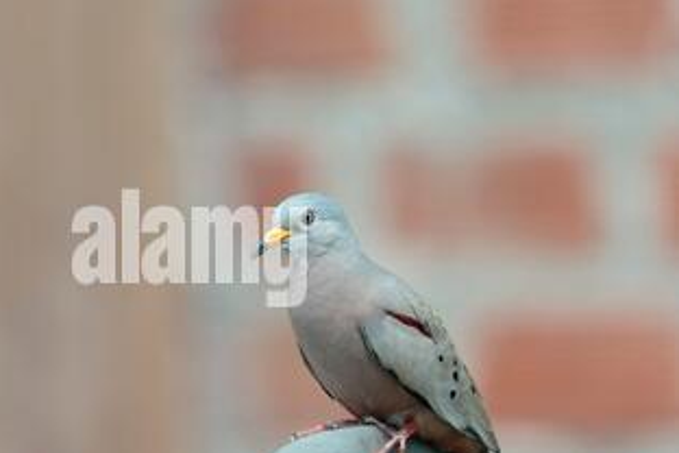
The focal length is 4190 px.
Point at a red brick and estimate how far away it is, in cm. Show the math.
Pixel: (495, 197)
Edges: (388, 194), (593, 199)
Apparent size = √((593 - 388)² + (199 - 194)²) = 205 px
Real size ≈ 22.5 cm
Depth = focal length × real size / apparent size = 4190 × 22.5 / 205 = 459.9 cm
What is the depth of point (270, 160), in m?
4.594
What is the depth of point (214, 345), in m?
4.667
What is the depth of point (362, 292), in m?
3.761
